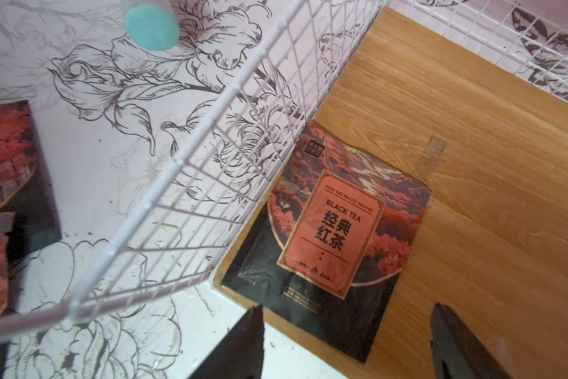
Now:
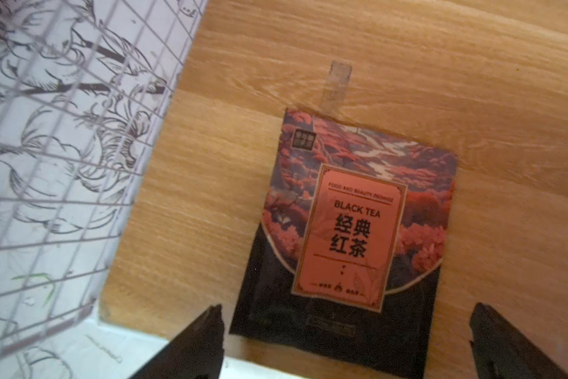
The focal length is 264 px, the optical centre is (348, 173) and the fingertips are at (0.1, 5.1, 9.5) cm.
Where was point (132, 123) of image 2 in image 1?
[267, 132]
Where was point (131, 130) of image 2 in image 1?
[266, 138]
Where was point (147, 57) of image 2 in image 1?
[290, 87]
